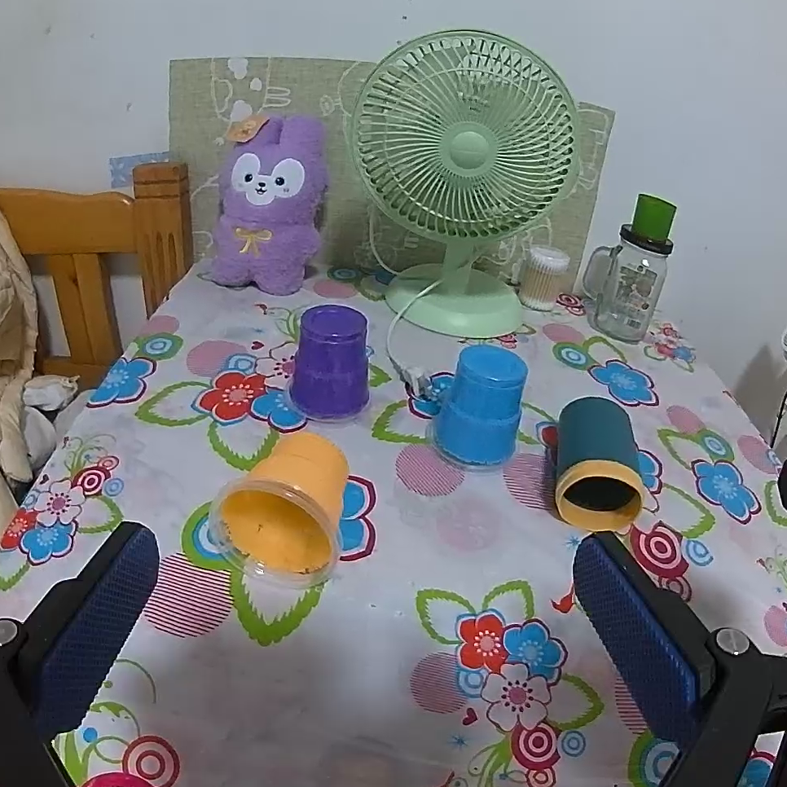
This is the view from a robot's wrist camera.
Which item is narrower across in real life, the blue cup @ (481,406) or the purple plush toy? blue cup
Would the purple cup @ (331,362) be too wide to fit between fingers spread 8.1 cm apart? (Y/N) N
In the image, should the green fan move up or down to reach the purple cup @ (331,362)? down
